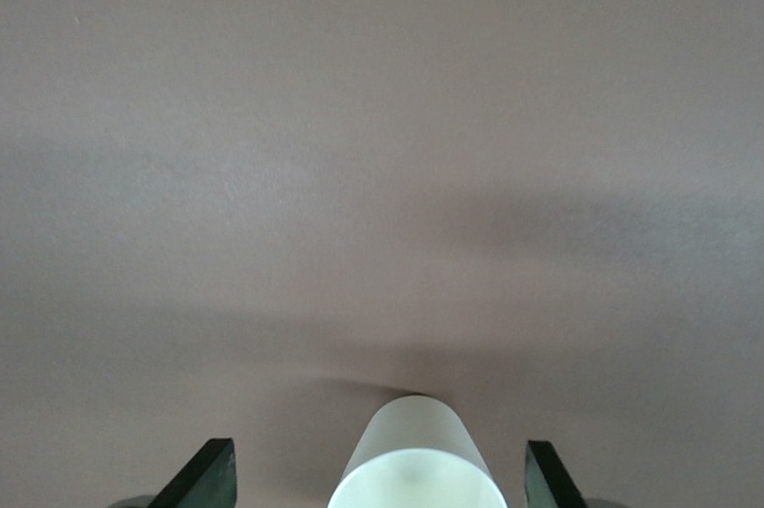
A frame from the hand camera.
Report the white cup seen at x=416, y=506's offset above or below the gripper's aim line in the end effector's frame. Tell me briefly.
A correction of 7.0 cm down.

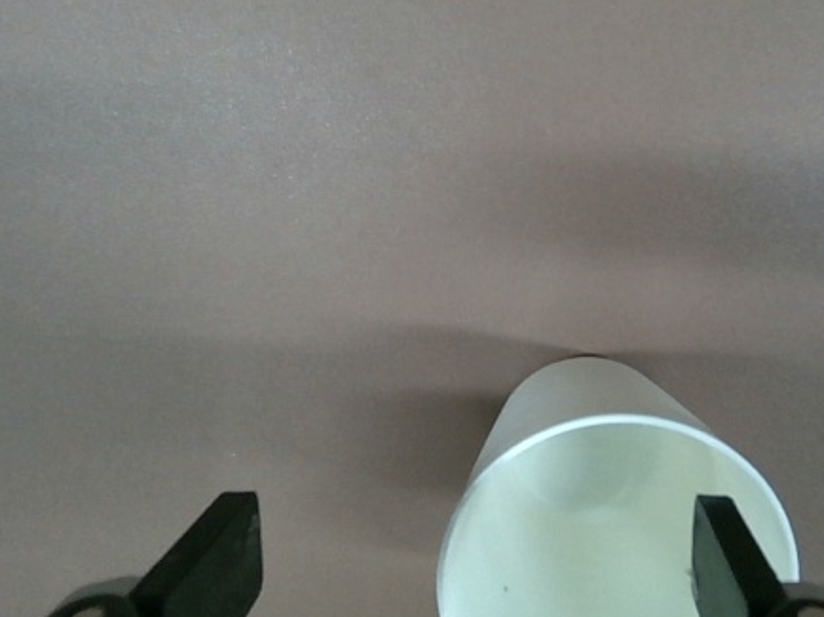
Report the cup seen at x=593, y=555's offset above or below the gripper's aim line in the end effector's frame. Tell me briefly.
A correction of 3.4 cm down.

